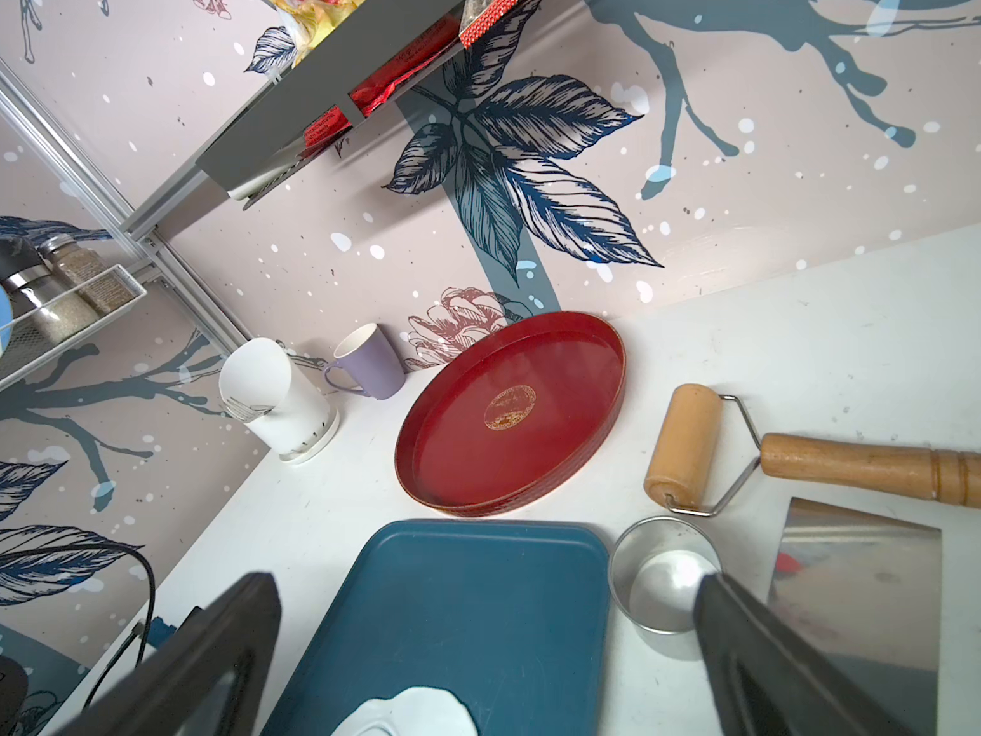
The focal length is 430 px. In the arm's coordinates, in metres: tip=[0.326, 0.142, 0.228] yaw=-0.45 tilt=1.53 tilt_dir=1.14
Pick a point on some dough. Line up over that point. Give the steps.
Dough: pixel (409, 712)
Going straight down, the gripper lands: below the image
Error right in the image ≈ -0.167 m
Error up in the image ≈ 0.089 m
Image right, in the arm's axes = (cos(yaw), sin(yaw)) = (cos(-0.45), sin(-0.45)) = (0.900, -0.435)
Image up, in the arm's axes = (-sin(yaw), cos(yaw)) = (0.435, 0.900)
Move = error right × image right + error up × image up = -0.167 × (0.900, -0.435) + 0.089 × (0.435, 0.900) = (-0.112, 0.153) m
Goal = tip + move = (0.326, 0.142) + (-0.112, 0.153) = (0.214, 0.295) m
Distance to move = √((-0.112)² + 0.153²) = 0.190 m
Lined up to begin with (within 0.02 m)? 0.190 ≥ 0.02, so no
